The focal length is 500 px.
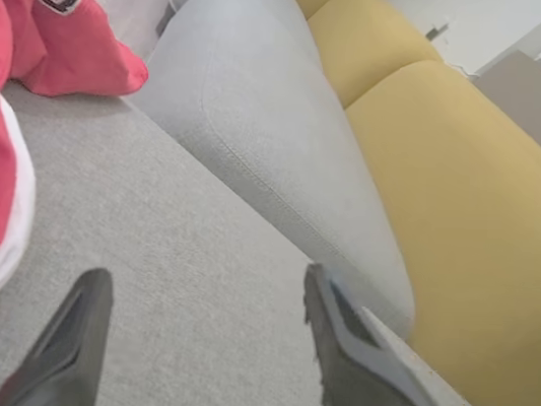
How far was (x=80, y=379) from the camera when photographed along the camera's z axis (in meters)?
0.075

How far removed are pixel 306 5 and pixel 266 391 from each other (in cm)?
275.8

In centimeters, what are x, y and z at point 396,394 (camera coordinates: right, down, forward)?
(1.8, 2.8, 7.4)

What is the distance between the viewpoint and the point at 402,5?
9.559ft

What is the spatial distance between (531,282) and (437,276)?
0.542 feet

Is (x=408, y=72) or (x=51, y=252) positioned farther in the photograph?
(x=408, y=72)

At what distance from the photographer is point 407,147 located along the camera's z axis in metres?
1.361

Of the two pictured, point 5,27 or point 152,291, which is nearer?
point 5,27

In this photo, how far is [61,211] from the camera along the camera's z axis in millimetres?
250

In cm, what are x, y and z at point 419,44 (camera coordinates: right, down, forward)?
(50.7, -54.6, 182.7)

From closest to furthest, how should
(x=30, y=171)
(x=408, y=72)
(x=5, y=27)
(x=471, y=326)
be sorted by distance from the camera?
(x=30, y=171)
(x=5, y=27)
(x=471, y=326)
(x=408, y=72)

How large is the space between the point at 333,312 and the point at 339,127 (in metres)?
1.158

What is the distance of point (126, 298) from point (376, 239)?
67.9cm

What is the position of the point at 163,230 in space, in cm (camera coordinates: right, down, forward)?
(-6.9, 1.8, 31.4)

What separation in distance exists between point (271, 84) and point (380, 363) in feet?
2.877

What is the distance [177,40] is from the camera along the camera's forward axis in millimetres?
1048

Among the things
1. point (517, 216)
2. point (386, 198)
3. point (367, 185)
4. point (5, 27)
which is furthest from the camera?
point (386, 198)

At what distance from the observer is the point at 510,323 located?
83.4 cm

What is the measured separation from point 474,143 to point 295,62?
0.465m

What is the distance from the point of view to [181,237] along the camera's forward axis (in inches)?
12.87

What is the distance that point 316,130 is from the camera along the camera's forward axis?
0.955m

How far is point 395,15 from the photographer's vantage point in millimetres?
2120

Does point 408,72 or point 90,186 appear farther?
point 408,72
